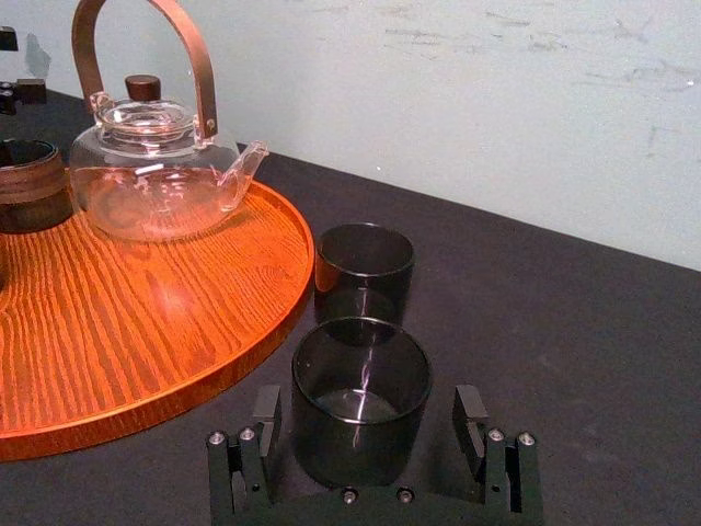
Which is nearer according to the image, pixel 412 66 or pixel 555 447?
pixel 555 447

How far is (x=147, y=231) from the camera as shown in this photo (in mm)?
359

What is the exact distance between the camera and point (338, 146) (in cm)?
54.2

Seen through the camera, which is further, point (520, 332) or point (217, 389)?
point (520, 332)

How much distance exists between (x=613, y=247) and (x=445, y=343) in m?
0.253

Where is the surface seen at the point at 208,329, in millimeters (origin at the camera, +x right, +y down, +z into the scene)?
(-99, 41, 296)

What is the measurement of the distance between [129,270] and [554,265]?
37.2cm

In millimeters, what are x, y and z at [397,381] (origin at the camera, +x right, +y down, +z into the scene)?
(25, 63, 243)

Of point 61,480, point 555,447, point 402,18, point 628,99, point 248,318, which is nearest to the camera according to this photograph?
point 61,480

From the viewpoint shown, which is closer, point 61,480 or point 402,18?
point 61,480

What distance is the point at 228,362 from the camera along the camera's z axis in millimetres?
253

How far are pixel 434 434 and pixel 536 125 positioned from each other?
1.088ft

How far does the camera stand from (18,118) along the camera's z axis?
622mm

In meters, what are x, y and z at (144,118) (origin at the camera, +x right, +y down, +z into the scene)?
(-0.169, -0.122, 0.347)

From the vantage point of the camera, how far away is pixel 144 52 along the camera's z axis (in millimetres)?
617

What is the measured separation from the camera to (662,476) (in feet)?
0.758

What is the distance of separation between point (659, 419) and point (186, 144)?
39.0cm

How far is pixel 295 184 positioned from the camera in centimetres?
50.9

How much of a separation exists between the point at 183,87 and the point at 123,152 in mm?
327

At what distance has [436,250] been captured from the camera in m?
0.410

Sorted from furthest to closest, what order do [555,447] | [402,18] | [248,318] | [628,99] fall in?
[402,18], [628,99], [248,318], [555,447]

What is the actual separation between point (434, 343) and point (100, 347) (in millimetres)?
221

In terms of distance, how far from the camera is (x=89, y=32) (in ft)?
1.142
